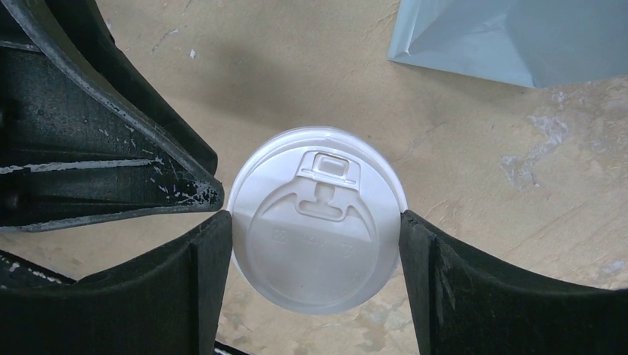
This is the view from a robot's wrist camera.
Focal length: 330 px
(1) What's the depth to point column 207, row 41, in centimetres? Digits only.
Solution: 25.6
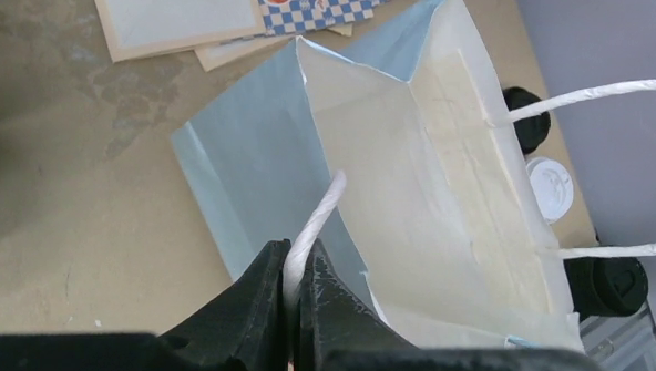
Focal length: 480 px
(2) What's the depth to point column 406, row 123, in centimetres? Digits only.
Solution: 23.4
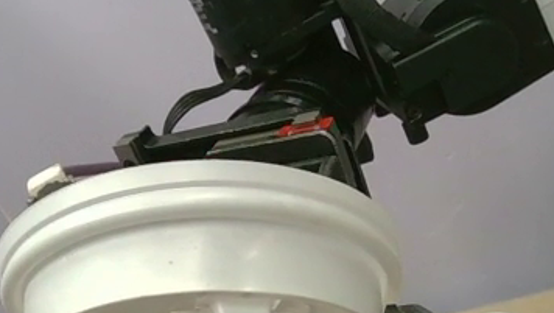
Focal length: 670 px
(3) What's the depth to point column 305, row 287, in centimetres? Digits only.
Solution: 12.0
